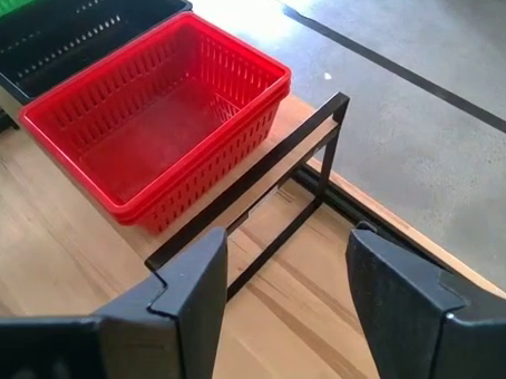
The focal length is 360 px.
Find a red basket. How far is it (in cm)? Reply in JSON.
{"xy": [153, 122], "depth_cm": 30.8}
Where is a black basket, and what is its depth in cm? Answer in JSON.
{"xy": [37, 46], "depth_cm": 33.3}
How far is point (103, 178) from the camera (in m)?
0.28
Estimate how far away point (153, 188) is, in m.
0.20
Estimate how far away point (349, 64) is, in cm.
189.5
